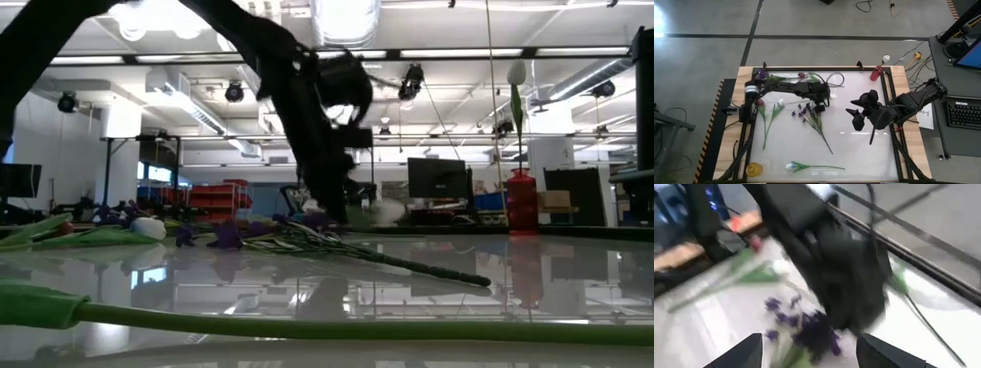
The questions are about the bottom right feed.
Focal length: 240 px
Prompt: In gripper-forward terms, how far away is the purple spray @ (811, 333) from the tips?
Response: around 0.339 metres

